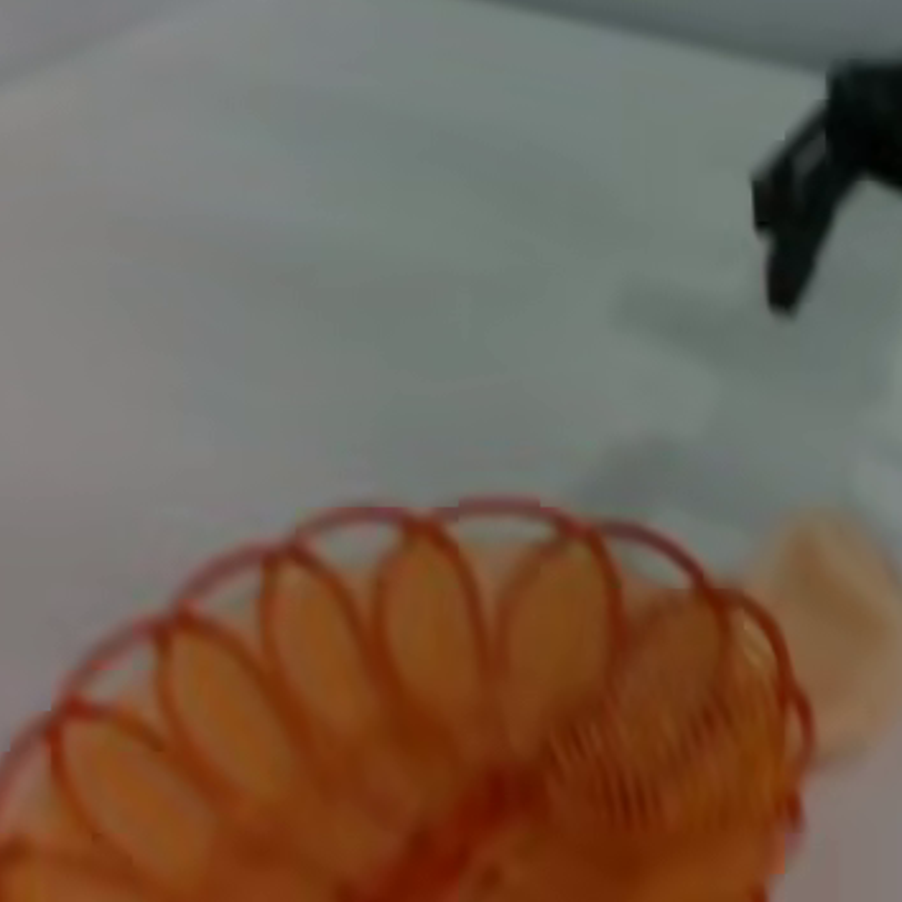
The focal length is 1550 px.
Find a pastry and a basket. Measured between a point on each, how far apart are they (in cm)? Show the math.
Pastry: pixel (839, 612), depth: about 42.4 cm
Basket: pixel (421, 737), depth: about 33.9 cm
Difference across the image: about 10.4 cm
Depth difference = 42.4 - 33.9 = 8.5 cm
Total distance = sqrt(difference across the image^2 + depth difference^2) = sqrt(10.4^2 + 8.5^2) = 13.4 cm
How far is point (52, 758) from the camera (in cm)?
28.7
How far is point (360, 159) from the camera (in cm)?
67.8
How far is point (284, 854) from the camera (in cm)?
30.7
